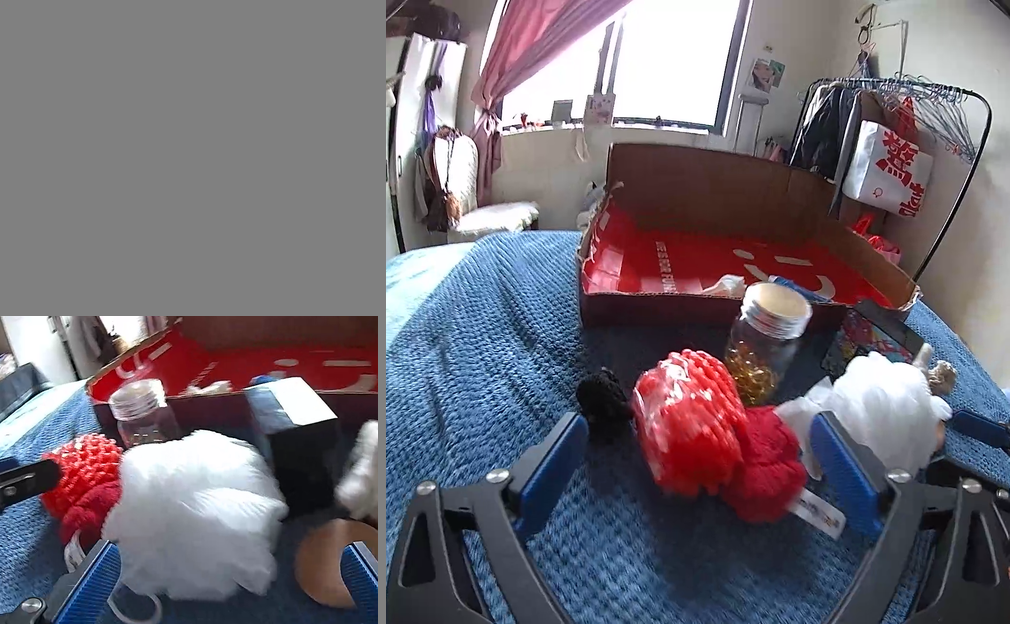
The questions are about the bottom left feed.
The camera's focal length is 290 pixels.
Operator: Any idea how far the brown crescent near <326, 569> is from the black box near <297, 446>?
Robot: ~6.7 cm
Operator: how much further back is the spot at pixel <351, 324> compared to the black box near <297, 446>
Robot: ~21.4 cm
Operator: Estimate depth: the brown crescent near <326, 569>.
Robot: ~13.2 cm
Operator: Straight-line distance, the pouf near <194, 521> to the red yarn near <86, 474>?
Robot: ~12.4 cm
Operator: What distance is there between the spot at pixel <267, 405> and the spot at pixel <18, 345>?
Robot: ~181.2 cm
